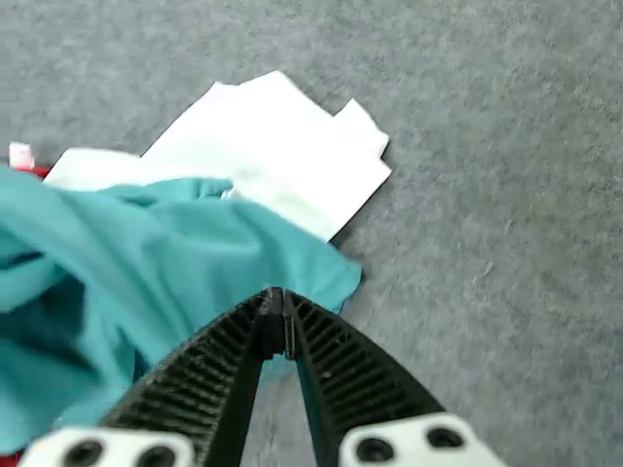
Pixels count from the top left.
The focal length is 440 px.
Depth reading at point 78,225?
roughly 7.0 in
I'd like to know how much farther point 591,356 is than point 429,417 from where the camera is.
roughly 8.0 in
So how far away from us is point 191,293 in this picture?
roughly 8.1 in
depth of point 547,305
roughly 11.2 in
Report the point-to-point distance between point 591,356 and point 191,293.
roughly 9.9 in
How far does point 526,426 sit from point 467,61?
roughly 9.4 in
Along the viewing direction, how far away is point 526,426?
roughly 11.1 in
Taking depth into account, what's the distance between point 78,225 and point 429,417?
roughly 6.1 in
